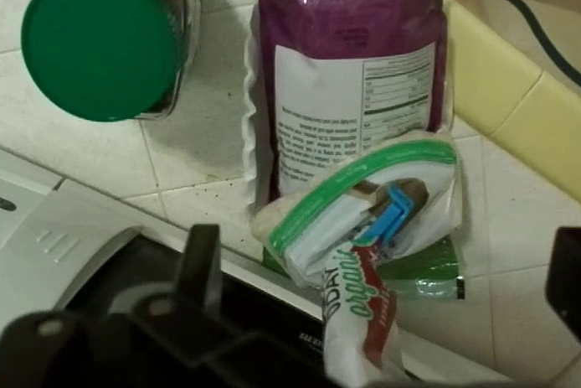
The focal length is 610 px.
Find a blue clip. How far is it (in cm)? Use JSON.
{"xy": [389, 223], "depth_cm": 31.5}
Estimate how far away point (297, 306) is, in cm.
39.7
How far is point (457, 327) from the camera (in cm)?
45.9
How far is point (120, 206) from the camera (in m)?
0.386
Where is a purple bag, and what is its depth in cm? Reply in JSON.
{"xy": [352, 15], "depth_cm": 31.3}
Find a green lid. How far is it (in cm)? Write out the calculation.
Position in the image: (103, 53)
Edges: (32, 78), (167, 10)
Span in the image = √((167 − 32)² + (78 − 10)²) = 151 px
Real span ≈ 6.6 cm
Depth = focal length × real span ÷ span in the image = 610 × 6.6 ÷ 151 = 26.7 cm
